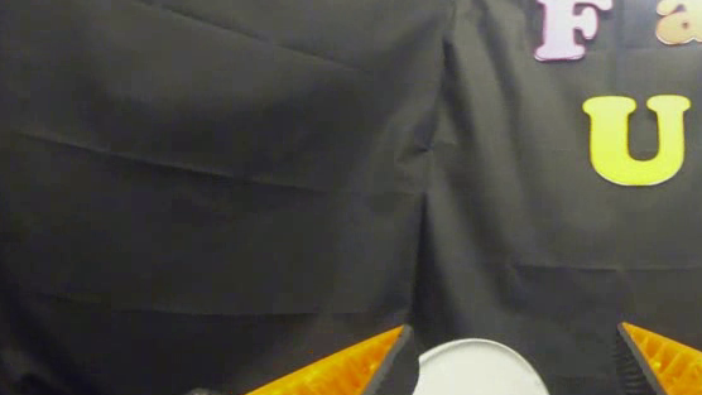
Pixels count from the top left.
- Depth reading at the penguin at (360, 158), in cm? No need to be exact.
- I can't answer that: there isn't a penguin in the photo.
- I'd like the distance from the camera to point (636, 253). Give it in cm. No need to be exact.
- 93 cm from the camera.
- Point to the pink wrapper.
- This image doesn't seem to have a pink wrapper in it.
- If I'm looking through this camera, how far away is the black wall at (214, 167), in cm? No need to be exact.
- The depth is 96 cm.
